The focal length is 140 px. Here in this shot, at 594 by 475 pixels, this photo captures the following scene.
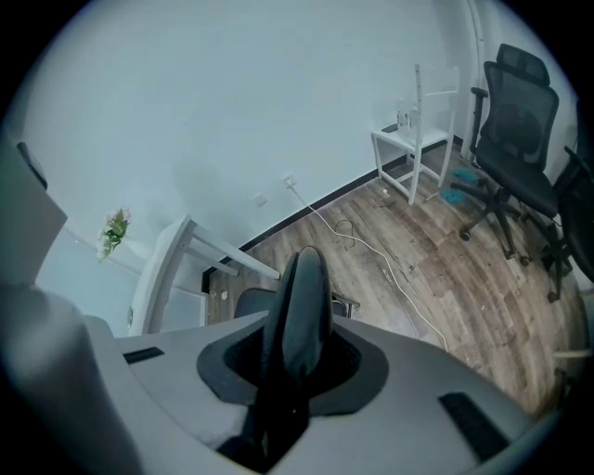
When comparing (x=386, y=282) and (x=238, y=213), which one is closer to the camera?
(x=386, y=282)

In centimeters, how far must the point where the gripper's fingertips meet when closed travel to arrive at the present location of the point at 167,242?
65.7

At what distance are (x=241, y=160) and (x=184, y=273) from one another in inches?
50.25

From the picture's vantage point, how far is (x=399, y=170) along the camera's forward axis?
101.4 cm

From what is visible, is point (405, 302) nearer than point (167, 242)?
No

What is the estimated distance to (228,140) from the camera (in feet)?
2.12

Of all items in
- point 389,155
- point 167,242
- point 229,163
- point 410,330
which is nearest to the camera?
point 167,242

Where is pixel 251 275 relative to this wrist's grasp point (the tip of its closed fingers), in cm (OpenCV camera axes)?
(-41.4, 24.6, 110.9)

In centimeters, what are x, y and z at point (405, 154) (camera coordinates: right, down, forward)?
(96.4, -78.7, 94.7)

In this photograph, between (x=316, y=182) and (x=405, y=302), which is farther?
(x=316, y=182)

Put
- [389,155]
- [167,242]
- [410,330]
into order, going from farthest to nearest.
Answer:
[389,155] > [410,330] > [167,242]

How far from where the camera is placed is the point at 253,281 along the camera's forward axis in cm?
116.4

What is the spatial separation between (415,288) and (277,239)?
43.02 inches

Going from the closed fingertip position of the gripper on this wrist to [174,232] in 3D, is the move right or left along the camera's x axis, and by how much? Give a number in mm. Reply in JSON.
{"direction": "left", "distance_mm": 513}

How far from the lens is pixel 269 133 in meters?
0.68

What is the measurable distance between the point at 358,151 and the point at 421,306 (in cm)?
109.6

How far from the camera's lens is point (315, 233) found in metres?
1.11

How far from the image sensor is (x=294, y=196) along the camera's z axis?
106.8 cm

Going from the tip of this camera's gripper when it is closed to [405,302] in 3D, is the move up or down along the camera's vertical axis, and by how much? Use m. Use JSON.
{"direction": "down", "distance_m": 0.281}

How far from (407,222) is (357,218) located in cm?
35.9

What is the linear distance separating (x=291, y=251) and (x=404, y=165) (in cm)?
130.1

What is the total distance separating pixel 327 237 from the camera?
1046 millimetres

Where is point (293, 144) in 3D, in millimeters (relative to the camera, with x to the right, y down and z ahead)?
(-23, -610, 767)

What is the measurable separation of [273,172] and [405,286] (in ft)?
3.55

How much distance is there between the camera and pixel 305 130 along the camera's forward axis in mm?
715

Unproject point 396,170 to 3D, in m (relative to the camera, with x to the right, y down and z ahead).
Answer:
(0.897, -0.651, 1.027)

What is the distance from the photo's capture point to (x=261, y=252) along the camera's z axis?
128.8 cm
